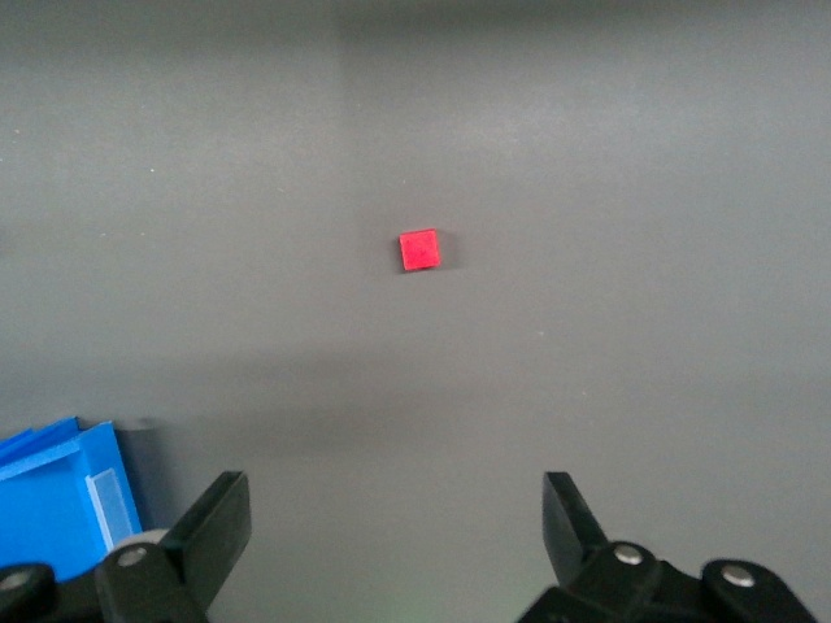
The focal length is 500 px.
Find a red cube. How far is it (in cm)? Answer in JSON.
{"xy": [420, 245], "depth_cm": 51.8}
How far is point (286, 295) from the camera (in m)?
0.556
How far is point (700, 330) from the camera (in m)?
0.546
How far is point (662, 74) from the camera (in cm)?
49.6
